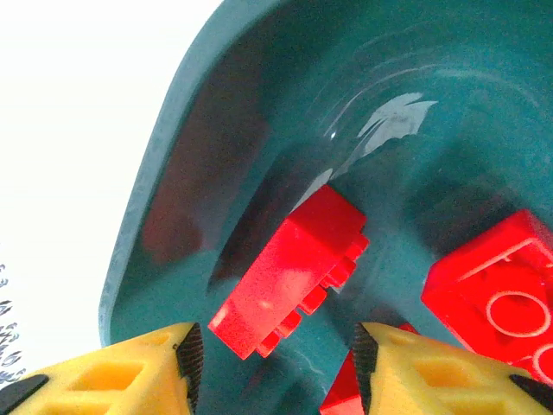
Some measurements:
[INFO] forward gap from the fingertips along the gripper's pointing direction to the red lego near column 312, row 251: 1.2 cm.
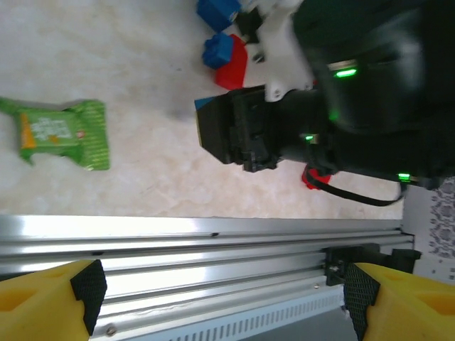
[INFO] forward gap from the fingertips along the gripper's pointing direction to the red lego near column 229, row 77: 29.5 cm.
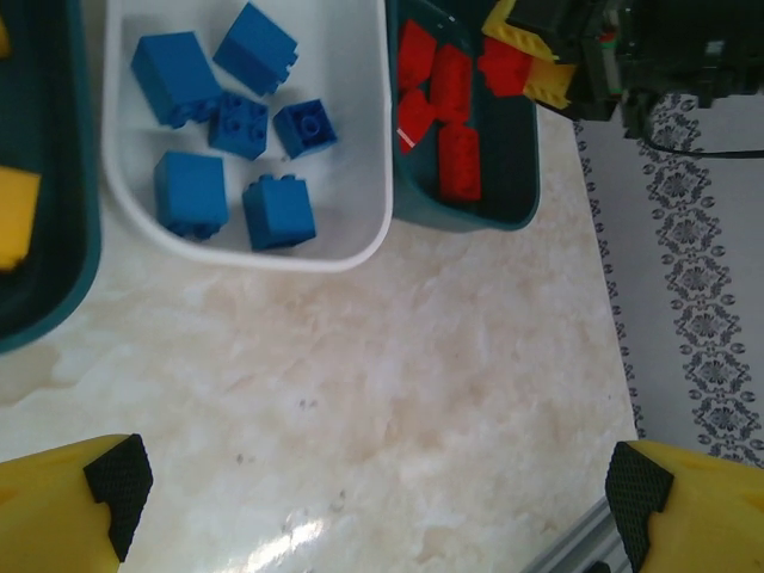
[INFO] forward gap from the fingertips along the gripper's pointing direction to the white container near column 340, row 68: 30.9 cm.
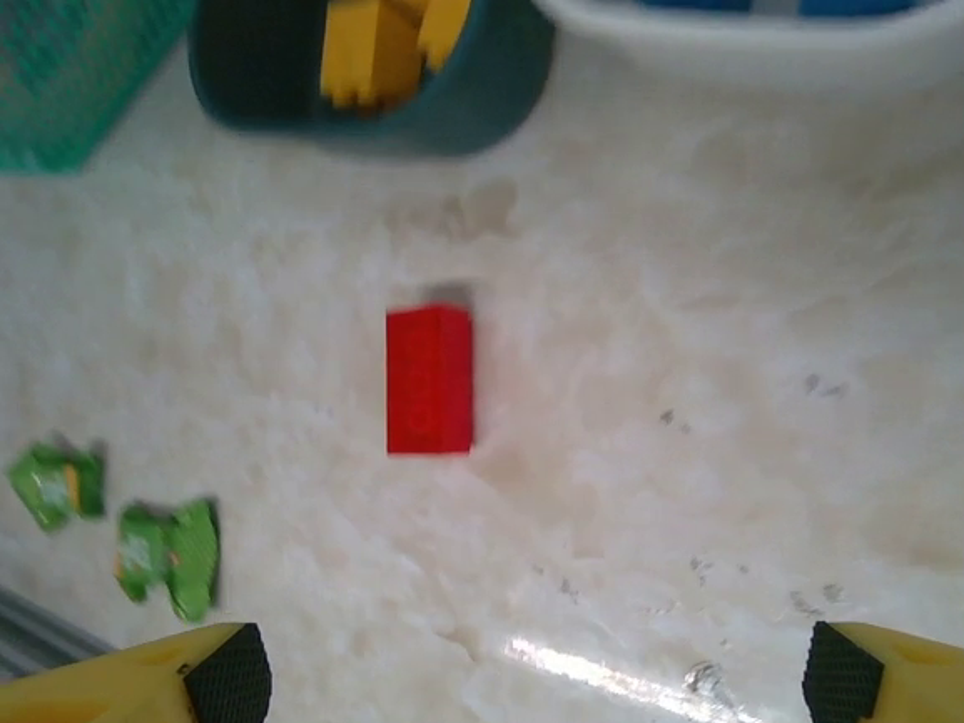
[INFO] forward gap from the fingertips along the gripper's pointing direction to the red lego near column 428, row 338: 19.5 cm.
